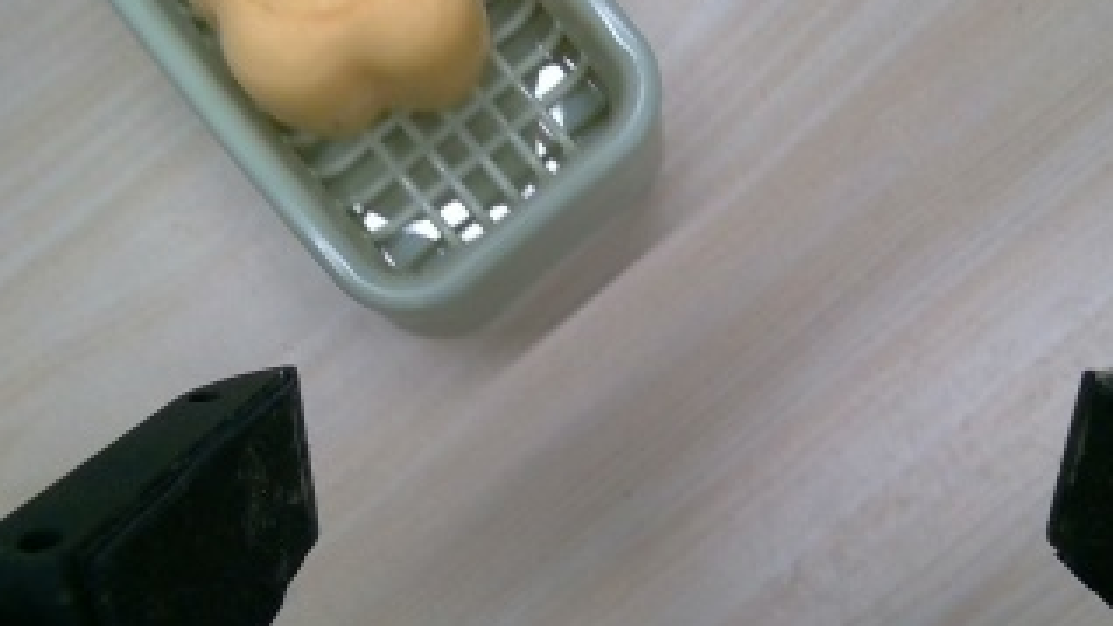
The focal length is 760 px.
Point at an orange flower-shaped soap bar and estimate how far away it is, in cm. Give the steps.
Position in the image: (348, 47)
Opposite edges: (225, 55), (488, 55)
Apparent span = 488 - 225 = 263 px
Physical span: about 5.1 cm
Distance from the camera = focal length * physical span / apparent span = 760 * 5.1 / 263 = 14.7 cm
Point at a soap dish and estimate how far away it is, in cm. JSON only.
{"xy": [435, 208], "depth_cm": 17.8}
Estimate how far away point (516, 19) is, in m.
0.18
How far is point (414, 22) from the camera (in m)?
0.14
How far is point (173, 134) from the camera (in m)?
0.20
